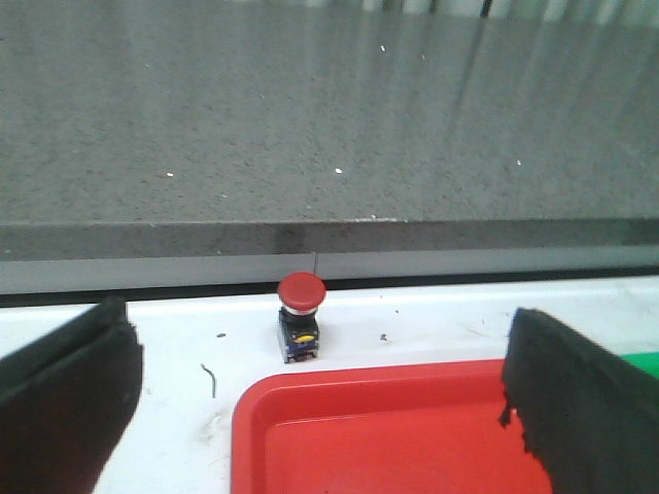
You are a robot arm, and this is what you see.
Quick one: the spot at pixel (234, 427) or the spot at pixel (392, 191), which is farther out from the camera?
the spot at pixel (392, 191)
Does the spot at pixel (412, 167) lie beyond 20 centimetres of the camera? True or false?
true
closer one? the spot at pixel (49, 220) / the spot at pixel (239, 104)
the spot at pixel (49, 220)
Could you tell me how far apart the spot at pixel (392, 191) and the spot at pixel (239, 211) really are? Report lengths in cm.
14.9 centimetres
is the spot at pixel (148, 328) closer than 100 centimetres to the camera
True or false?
true
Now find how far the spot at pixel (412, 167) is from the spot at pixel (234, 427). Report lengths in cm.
30.5 centimetres
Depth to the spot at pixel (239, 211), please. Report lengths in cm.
44.2 centimetres
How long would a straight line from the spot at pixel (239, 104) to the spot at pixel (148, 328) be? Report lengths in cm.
28.2 centimetres
